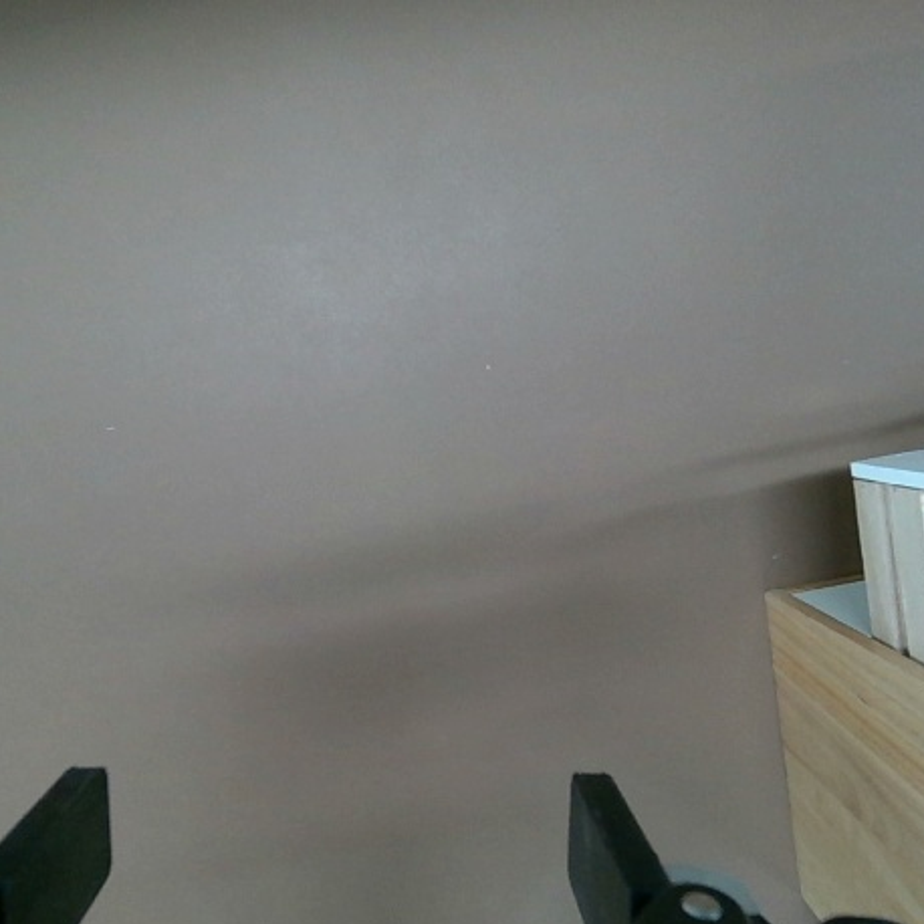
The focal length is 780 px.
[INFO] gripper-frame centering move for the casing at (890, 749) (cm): right: 29.7; down: 11.0
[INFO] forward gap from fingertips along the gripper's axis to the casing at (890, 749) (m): 0.274
